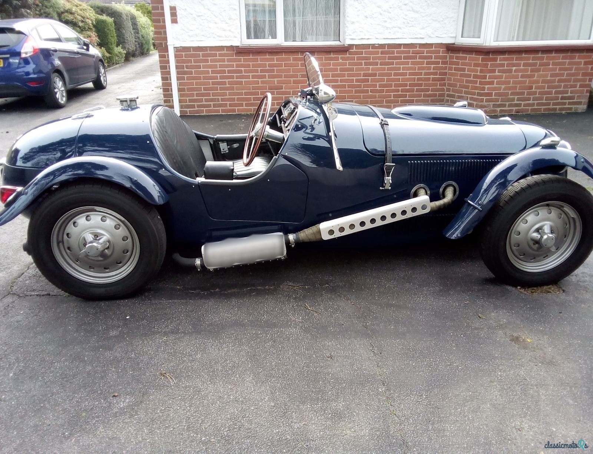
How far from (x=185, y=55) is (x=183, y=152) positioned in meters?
5.04

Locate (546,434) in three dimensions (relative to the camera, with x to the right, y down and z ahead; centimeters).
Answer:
(115, 96, 215)

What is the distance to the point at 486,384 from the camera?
8.02ft

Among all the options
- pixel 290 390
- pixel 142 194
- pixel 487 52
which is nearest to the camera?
pixel 290 390

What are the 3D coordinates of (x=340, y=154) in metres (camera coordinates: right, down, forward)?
(0.30, -0.50, 3.19)

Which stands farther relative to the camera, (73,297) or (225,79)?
(225,79)

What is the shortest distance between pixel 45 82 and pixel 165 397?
319 inches

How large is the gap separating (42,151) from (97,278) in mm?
941

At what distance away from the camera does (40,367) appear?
102 inches

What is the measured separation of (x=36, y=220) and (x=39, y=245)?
16cm

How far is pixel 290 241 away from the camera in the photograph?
3205mm

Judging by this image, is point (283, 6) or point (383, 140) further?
point (283, 6)

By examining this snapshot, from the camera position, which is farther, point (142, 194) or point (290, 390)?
point (142, 194)

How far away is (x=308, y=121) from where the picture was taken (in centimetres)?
322

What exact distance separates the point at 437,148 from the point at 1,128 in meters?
7.36

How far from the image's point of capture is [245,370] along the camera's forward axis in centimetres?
256

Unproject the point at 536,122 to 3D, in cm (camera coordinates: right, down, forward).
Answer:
(392, -170, 760)

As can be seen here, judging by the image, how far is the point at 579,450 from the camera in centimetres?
206

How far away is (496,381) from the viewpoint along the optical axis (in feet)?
8.08

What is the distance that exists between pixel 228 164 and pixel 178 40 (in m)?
5.40

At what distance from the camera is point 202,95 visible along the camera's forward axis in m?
8.21

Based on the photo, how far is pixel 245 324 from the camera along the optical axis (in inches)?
116

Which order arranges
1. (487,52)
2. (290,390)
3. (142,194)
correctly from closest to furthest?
(290,390)
(142,194)
(487,52)
